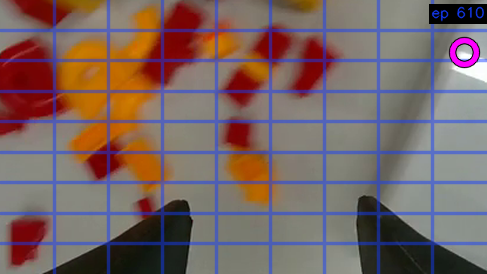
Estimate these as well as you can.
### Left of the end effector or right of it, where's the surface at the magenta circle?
right

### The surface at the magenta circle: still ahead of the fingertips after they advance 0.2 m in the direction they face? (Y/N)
N

